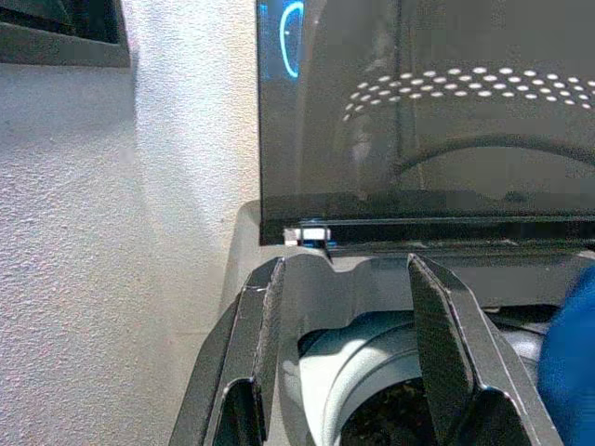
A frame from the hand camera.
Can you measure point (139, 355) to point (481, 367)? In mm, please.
493mm
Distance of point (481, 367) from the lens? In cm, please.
6.9cm
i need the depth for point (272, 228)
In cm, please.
36.7cm
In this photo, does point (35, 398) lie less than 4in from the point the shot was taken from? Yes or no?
No
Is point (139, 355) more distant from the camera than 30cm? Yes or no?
Yes
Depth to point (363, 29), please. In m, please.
0.307m
